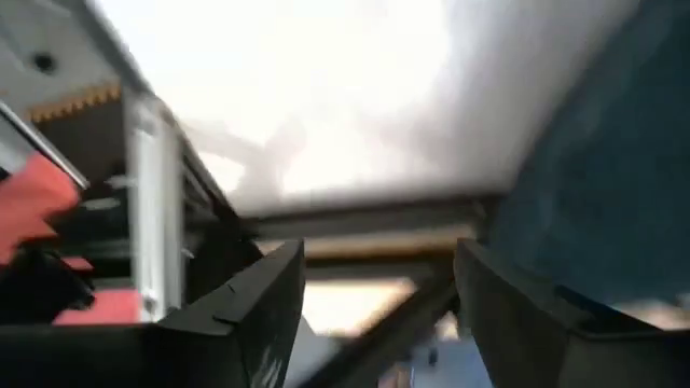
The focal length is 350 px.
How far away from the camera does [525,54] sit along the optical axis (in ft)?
0.547

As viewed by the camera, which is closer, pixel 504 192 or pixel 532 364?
pixel 532 364

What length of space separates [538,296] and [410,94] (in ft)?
0.468

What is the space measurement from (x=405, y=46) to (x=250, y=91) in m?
0.093

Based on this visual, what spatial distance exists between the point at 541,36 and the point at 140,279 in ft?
0.908

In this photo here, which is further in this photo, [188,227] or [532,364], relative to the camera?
[188,227]

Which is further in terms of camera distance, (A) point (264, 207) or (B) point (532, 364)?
(A) point (264, 207)

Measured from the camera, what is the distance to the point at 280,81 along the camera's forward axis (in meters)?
0.199

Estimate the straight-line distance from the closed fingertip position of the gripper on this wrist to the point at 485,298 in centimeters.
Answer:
3.4

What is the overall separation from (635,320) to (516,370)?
0.079 ft

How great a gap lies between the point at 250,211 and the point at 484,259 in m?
0.221

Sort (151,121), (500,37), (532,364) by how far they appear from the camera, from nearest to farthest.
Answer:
(532,364), (500,37), (151,121)

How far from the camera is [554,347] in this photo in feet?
0.202

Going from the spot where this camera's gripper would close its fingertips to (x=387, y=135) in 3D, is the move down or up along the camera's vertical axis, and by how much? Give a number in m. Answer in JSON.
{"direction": "up", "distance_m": 0.055}

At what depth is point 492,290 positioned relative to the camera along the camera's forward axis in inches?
3.25

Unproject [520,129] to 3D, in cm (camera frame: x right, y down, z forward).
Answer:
(9.6, -3.6, 19.3)

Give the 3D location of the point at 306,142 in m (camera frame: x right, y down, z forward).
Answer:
(-0.026, -0.034, 0.224)

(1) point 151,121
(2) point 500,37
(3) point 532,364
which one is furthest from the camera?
(1) point 151,121

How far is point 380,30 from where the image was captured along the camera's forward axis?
0.562 feet

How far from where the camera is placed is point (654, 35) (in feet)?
0.483

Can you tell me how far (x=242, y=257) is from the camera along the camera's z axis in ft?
0.950

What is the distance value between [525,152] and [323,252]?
0.508 feet

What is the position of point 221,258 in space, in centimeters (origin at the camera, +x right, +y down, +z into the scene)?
(-10.0, 5.0, 27.9)

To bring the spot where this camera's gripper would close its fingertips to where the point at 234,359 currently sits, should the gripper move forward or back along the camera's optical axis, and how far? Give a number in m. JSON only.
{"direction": "back", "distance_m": 0.053}

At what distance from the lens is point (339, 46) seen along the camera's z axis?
7.09 inches

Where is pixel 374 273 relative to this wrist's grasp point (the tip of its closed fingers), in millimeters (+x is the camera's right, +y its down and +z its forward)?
(10, 40, 153)

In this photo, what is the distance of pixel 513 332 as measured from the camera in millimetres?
74
